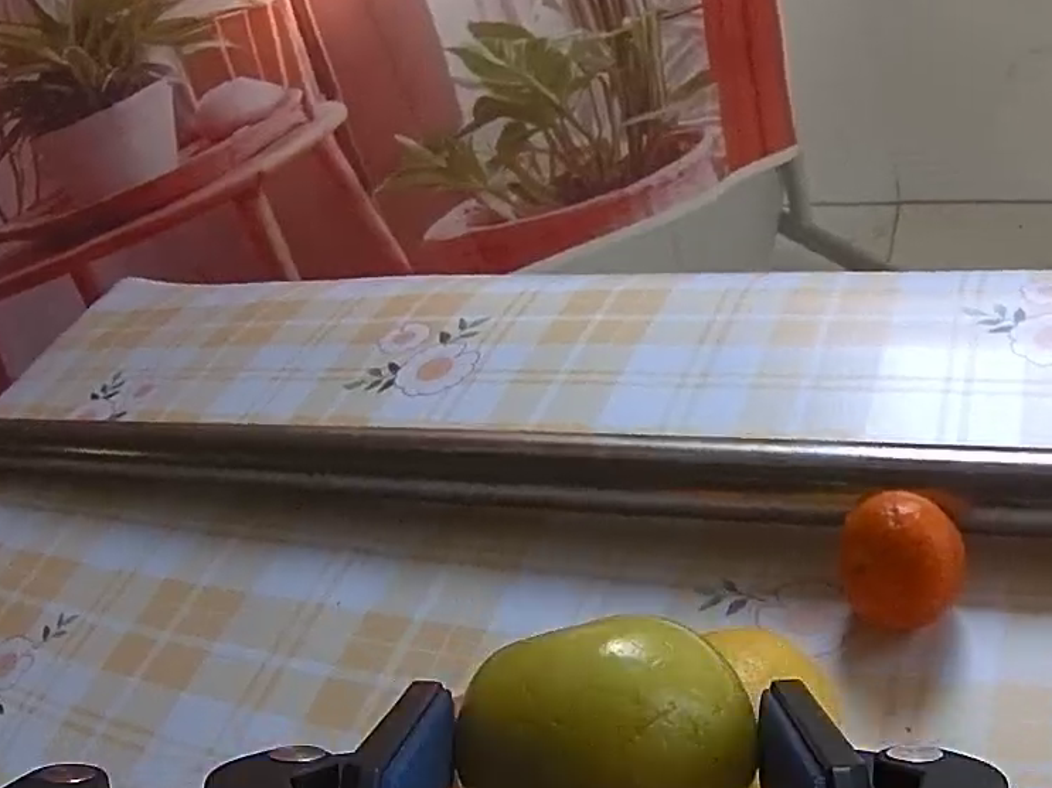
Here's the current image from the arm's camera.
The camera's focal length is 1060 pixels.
Does the green apple fail to be nearer the camera than the small orange @ 904,546?
Answer: no
If the picture were rotated 90 degrees clockwise, would the green apple appear above or below the small orange @ 904,546?
Answer: above
Adding atmospheric haze in post, where far objects fade toward gray, which of the small orange @ 904,546 or the green apple would fade more toward gray?
Answer: the small orange
If the small orange @ 904,546 and the green apple swapped places, would the small orange @ 904,546 end up farther left in the picture?
Answer: yes
